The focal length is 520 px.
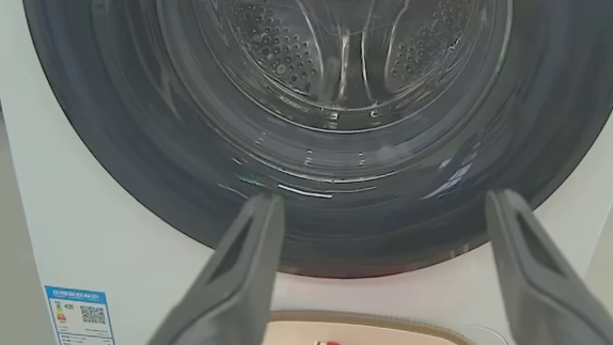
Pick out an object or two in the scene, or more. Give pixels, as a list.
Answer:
- washing machine (44, 190)

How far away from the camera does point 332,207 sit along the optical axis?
0.476 m

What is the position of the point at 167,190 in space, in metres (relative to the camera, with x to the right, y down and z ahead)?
(-0.121, 0.015, 0.483)

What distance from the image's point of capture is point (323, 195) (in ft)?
1.563

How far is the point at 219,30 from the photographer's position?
0.460m

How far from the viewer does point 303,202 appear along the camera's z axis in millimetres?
478

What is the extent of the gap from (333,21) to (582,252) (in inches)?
12.80

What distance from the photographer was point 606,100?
0.365 metres

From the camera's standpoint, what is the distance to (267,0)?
45.0 centimetres

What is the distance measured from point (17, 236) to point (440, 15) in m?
0.686

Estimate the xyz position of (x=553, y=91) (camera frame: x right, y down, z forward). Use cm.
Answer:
(19.3, -6.3, 38.3)

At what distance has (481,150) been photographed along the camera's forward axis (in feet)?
1.405

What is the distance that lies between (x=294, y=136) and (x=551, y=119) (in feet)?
0.726

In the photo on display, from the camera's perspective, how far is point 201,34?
0.459m

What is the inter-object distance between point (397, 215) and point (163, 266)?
243 mm
